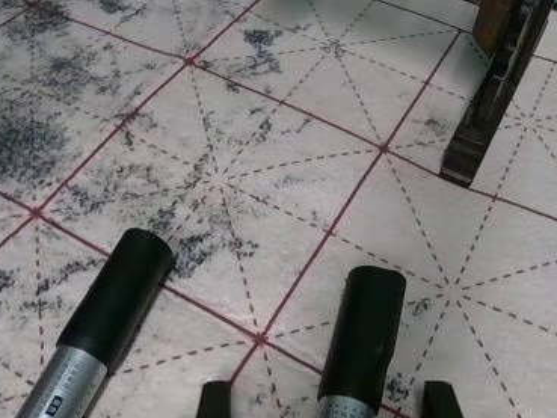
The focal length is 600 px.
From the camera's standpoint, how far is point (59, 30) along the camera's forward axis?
0.968 ft

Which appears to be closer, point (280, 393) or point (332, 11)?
point (280, 393)

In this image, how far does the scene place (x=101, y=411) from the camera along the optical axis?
7.21 inches

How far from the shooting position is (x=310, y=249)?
219 mm

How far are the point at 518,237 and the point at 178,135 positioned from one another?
14.3 centimetres

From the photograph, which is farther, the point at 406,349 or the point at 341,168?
the point at 341,168

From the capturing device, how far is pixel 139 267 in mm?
198

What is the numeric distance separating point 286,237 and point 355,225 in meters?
0.027

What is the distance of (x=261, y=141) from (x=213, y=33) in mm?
76

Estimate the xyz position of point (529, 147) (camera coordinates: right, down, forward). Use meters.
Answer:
(0.108, -0.027, 0.250)

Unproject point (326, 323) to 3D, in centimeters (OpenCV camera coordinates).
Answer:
(1.7, 3.9, 20.1)

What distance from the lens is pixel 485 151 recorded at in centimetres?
22.5

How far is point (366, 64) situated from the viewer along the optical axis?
0.926 ft

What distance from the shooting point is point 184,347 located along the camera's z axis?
196mm

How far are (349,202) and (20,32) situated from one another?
18.5 cm

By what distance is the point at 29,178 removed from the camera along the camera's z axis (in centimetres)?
23.8

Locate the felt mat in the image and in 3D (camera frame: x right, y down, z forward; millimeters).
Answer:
(545, 251), at (100, 16, 217)

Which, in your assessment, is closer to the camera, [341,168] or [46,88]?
[341,168]
